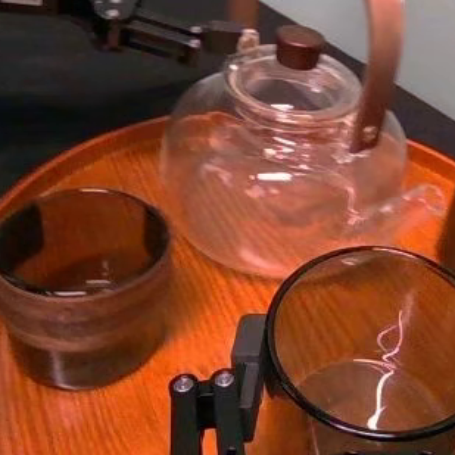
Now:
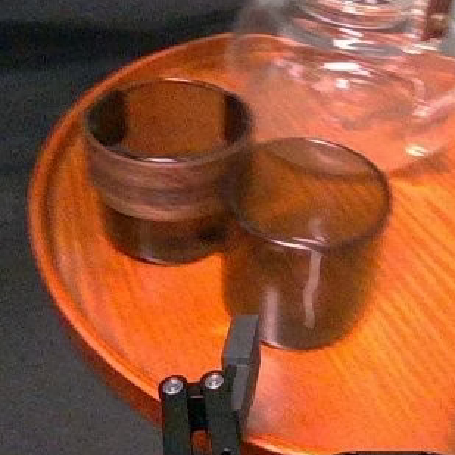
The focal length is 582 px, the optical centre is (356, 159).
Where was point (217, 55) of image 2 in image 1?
[157, 138]
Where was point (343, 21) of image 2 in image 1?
[277, 127]
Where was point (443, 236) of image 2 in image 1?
hidden
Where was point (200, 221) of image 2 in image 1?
[112, 348]
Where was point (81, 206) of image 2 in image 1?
out of view
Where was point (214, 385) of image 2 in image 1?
on the gripper
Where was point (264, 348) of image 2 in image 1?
out of view
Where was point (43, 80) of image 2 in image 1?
out of view
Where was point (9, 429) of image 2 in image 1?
out of view
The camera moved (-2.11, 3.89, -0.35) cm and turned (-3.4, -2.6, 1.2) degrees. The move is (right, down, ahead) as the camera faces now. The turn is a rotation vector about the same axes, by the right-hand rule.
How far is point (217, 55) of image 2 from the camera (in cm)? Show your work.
Match in image 1: (157, 138)
Lens distortion: small
With the camera's turn undone = (157, 138) rotated by (3.4, 2.6, -1.2) degrees = (185, 108)
Disparity in y = 108 - 55 = 53 px
Pixels from centre = 108 - 159 = -51 px
Depth = (focal length * move down - pixels from centre * move ahead) / disparity = (582 * 3.89 - (-51) * (-0.35)) / 53 = (2263.98 - 17.85) / 53 = 2246.13 / 53 = 42.4 cm
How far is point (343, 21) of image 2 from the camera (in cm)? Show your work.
Match in image 1: (277, 127)
Lens distortion: small
With the camera's turn undone = (277, 127) rotated by (3.4, 2.6, -1.2) degrees = (302, 94)
Disparity in y = 94 - 21 = 73 px
Pixels from centre = 94 - 159 = -65 px
Depth = (focal length * move down - pixels from centre * move ahead) / disparity = (582 * 3.89 - (-65) * (-0.35)) / 73 = (2263.98 - 22.75) / 73 = 2241.23 / 73 = 30.7 cm
